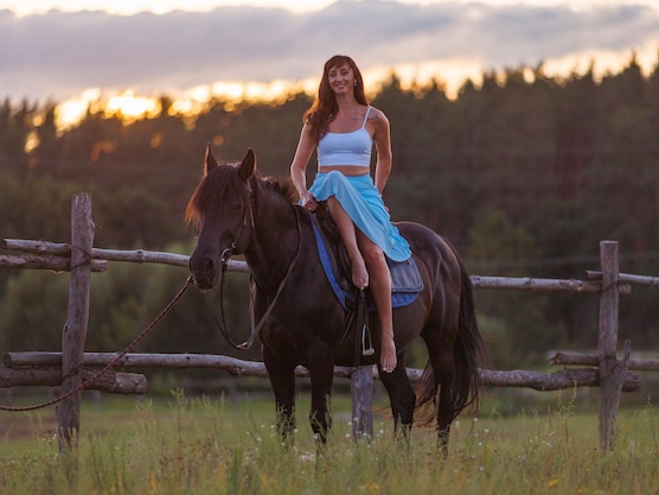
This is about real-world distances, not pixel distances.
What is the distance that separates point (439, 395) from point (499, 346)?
56.8m

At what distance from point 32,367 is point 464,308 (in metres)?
3.09

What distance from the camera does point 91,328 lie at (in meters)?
67.5

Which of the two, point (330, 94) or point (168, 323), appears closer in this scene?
point (330, 94)

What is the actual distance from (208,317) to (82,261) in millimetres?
42883

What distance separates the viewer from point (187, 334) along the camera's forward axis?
59.0 metres

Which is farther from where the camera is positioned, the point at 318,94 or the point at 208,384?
the point at 208,384

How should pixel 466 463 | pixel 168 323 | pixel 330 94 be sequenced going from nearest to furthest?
1. pixel 466 463
2. pixel 330 94
3. pixel 168 323

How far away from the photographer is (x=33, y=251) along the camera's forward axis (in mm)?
15658

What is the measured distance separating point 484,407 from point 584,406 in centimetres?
452

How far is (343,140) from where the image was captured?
45.4 feet

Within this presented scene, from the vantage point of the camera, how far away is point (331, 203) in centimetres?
1352

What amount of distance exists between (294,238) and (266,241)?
31cm

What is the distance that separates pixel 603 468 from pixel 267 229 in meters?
2.35

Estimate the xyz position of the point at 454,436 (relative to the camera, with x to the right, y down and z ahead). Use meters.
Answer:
(0.88, 1.33, 16.26)

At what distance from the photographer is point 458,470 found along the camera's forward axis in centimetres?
1106

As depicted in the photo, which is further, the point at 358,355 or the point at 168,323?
the point at 168,323

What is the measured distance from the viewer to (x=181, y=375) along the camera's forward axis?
7215 cm

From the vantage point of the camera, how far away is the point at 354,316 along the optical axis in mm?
13773

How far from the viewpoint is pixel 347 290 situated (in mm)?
13554

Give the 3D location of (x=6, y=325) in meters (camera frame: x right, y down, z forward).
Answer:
(-9.33, 2.26, 66.61)

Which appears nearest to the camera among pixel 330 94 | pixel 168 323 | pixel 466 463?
pixel 466 463

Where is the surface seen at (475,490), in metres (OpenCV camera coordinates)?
(0.68, 1.12, 10.65)
